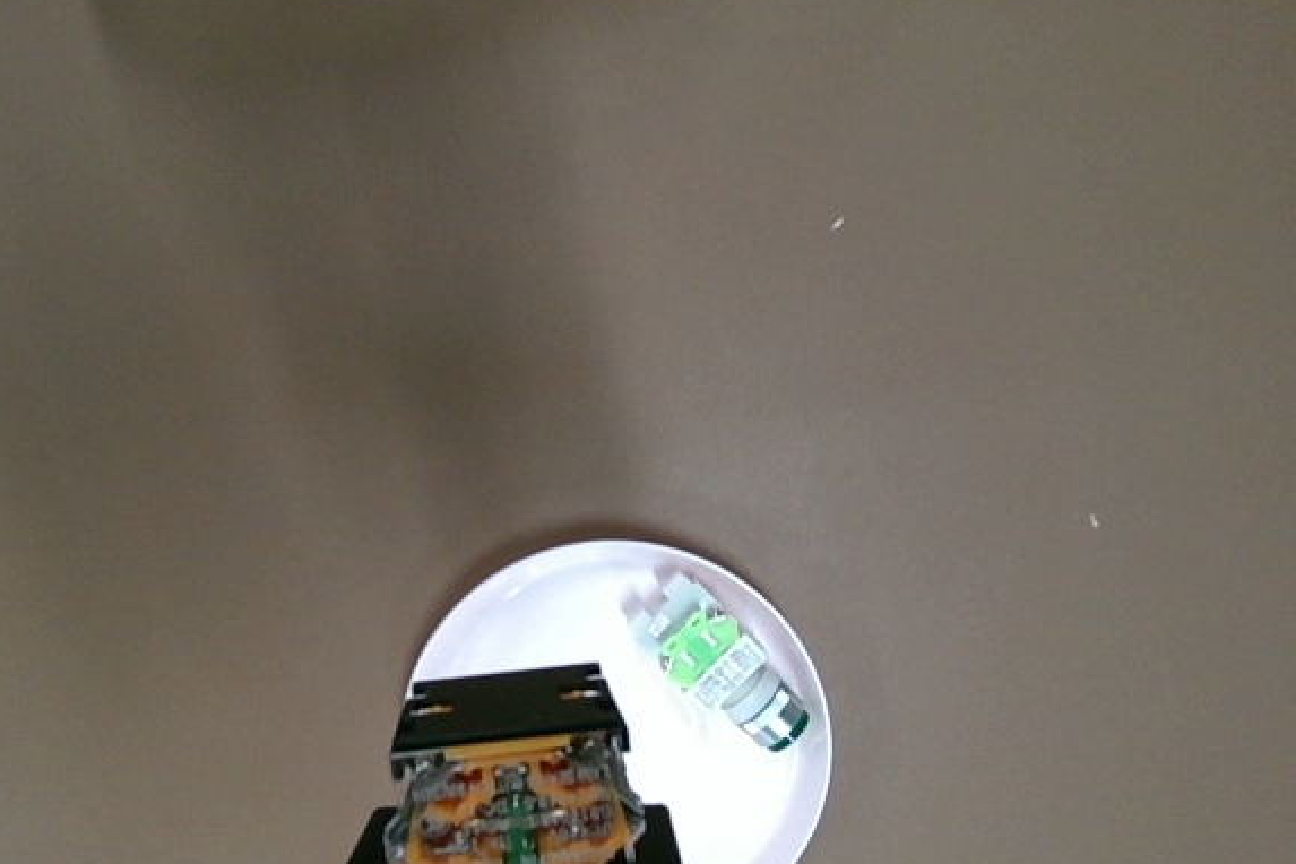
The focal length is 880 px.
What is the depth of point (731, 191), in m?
0.36
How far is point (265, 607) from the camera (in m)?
0.39
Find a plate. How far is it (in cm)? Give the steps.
Pixel: (745, 806)
Opposite edges: (494, 577), (822, 806)
Apparent span = sqrt((822 - 494)**2 + (806 - 577)**2) = 400 px
Physical span ~ 17.1 cm
Depth = focal length * physical span / apparent span = 880 * 17.1 / 400 = 37.6 cm
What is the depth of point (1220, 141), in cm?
35.1
